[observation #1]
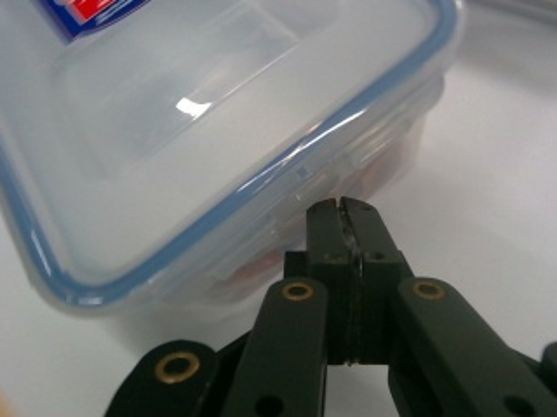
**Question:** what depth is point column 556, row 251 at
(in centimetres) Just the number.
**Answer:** 12.6

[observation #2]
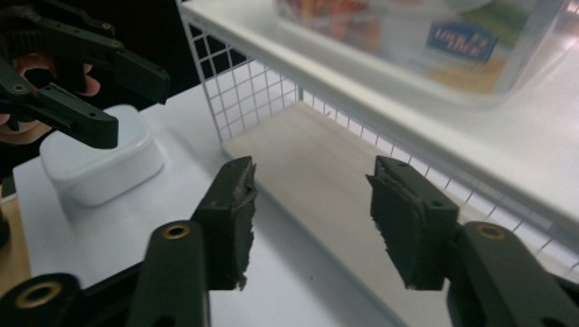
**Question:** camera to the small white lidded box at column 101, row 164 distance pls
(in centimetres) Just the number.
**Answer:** 35.3

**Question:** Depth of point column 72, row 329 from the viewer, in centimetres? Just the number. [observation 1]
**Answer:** 16.2

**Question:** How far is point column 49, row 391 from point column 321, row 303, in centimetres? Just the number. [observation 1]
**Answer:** 14.0

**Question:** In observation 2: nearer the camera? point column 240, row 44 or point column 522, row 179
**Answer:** point column 522, row 179

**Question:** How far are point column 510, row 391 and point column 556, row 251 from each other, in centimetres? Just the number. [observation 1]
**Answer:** 10.6

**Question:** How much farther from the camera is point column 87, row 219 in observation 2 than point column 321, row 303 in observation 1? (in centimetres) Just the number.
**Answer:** 29.8

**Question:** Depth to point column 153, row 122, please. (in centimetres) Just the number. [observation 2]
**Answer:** 49.6

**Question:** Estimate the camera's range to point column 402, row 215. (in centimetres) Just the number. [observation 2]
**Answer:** 8.1

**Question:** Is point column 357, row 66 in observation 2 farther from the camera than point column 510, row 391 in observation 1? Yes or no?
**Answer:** yes

